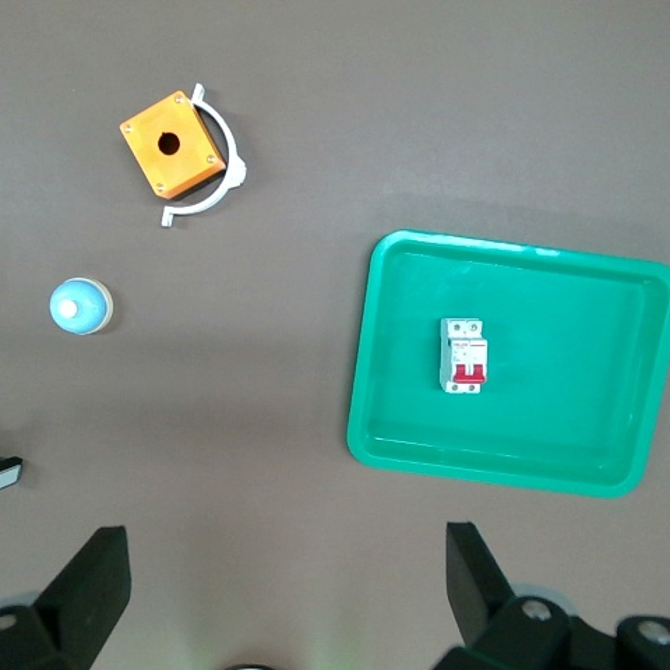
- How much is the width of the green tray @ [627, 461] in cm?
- roughly 33.2 cm
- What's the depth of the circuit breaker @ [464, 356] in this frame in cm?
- roughly 54.4 cm
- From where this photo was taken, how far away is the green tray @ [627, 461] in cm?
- roughly 59.7 cm
